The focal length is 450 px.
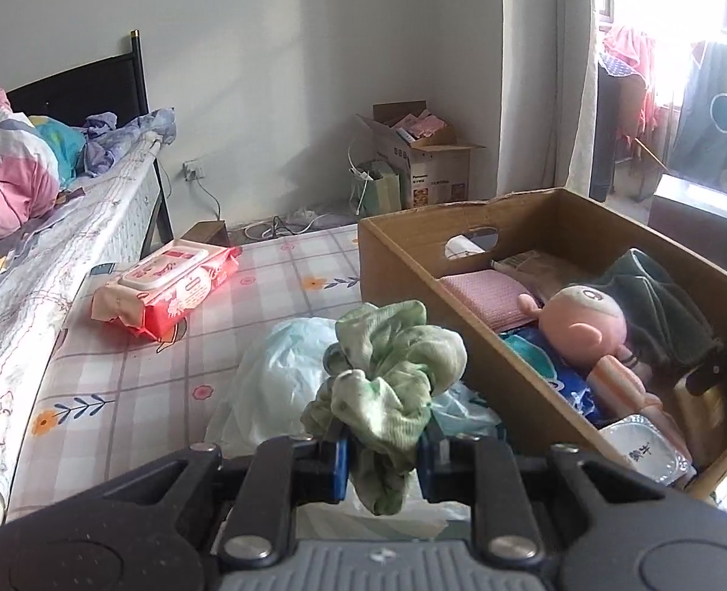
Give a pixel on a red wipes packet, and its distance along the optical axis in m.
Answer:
(167, 287), 0.490 m

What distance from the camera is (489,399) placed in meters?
0.279

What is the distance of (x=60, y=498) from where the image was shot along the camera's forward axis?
28.6 centimetres

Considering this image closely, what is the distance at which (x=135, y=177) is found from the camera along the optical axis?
3.654ft

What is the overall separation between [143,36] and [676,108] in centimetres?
278.3

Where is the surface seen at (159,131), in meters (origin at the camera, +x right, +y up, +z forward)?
(-0.807, 0.649, 1.550)

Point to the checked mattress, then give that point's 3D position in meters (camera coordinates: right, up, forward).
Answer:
(149, 383), at (-0.222, -0.089, 0.419)

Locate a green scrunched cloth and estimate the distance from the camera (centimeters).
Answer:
[386, 377], 12.8 centimeters

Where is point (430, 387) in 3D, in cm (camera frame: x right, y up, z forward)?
(2.1, -2.8, 13.4)

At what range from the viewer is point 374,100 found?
195.9 cm

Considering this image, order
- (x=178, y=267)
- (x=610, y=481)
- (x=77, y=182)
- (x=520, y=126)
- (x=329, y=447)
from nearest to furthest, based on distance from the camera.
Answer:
(x=610, y=481), (x=329, y=447), (x=178, y=267), (x=77, y=182), (x=520, y=126)

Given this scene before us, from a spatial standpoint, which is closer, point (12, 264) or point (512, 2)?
point (12, 264)

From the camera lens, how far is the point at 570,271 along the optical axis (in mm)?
492

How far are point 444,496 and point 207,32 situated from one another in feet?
6.544

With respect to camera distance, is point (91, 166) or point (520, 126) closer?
point (91, 166)

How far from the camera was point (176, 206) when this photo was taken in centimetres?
190.1

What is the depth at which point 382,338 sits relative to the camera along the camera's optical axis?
0.464ft

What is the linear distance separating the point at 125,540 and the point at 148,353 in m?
0.456

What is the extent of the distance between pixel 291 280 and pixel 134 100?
1509mm

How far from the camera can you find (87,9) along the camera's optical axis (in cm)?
131.9

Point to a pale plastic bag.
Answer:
[275, 377]
